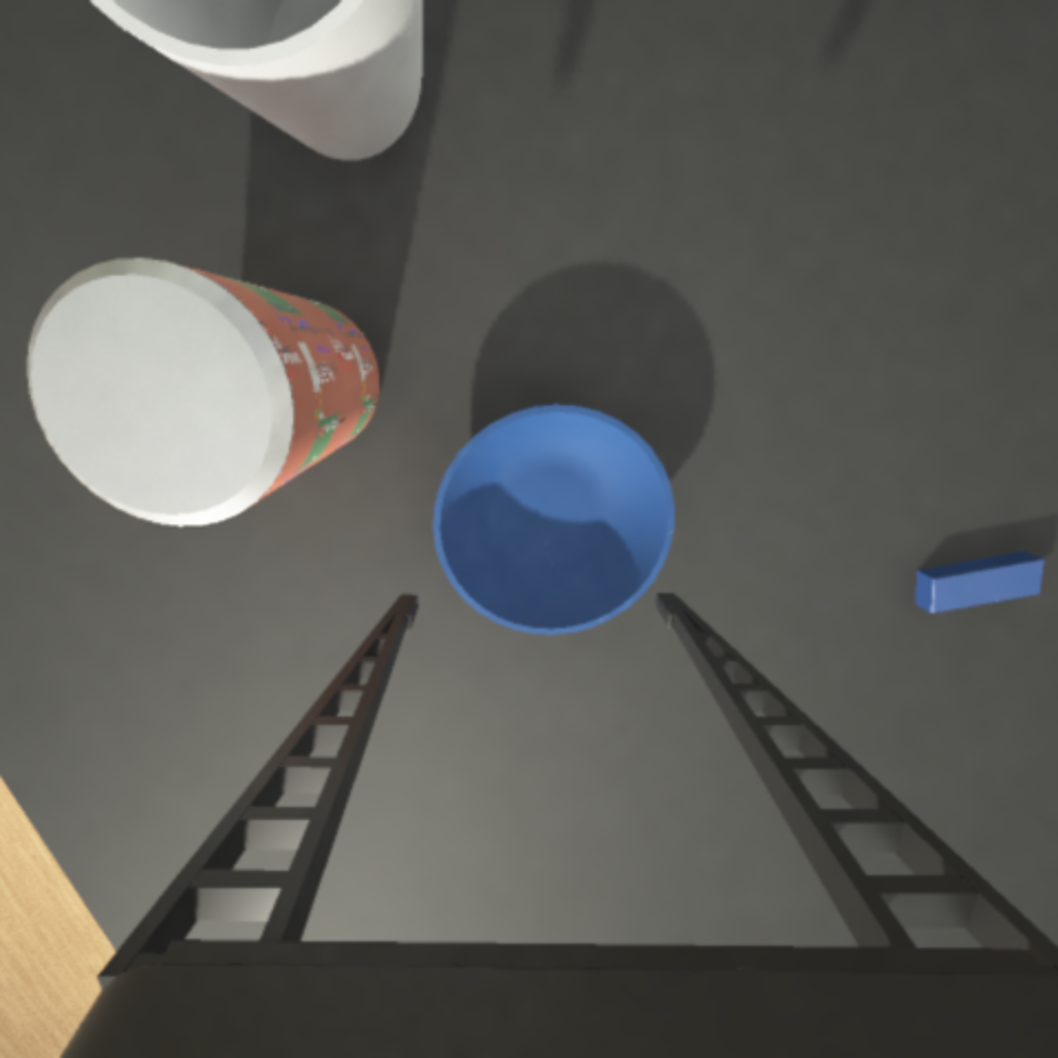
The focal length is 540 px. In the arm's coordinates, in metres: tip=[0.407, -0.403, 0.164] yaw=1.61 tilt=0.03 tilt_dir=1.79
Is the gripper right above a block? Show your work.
Block: at (979, 583)
Spot straight below the gripper: (521, 521)
Gap right in the image ≈ 0.229 m
Gap up in the image ≈ -0.035 m
Image right, in the arm's axes = (cos(yaw), sin(yaw)) = (cos(1.61), sin(1.61)) = (-0.039, 0.999)
Image up, in the arm's axes = (-sin(yaw), cos(yaw)) = (-0.999, -0.039)
Move = gap right * image right + gap up * image up = 0.229 * (-0.039, 0.999) + (-0.035) * (-0.999, -0.039) = (0.026, 0.230) m
New position = tip + move = (0.407, -0.403) + (0.026, 0.230) = (0.433, -0.173) m
Distance to move = sqrt(0.026^2 + 0.230^2) = 0.231 m
Lined up (within 0.02 m)? 0.231 >= 0.02, so no
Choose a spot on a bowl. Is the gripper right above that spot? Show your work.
Bowl: at (554, 519)
Spot straight below the gripper: (521, 521)
Gap right in the image ≈ 0.016 m
Gap up in the image ≈ 0.001 m
Image right, in the arm's axes = (cos(yaw), sin(yaw)) = (cos(1.61), sin(1.61)) = (-0.039, 0.999)
Image up, in the arm's axes = (-sin(yaw), cos(yaw)) = (-0.999, -0.039)
Move = gap right * image right + gap up * image up = 0.016 * (-0.039, 0.999) + 0.001 * (-0.999, -0.039) = (-0.002, 0.016) m
New position = tip + move = (0.407, -0.403) + (-0.002, 0.016) = (0.405, -0.387) m
Distance to move = sqrt((-0.002)^2 + 0.016^2) = 0.016 m
Lined up (within 0.02 m)? 0.016 < 0.02, so yes
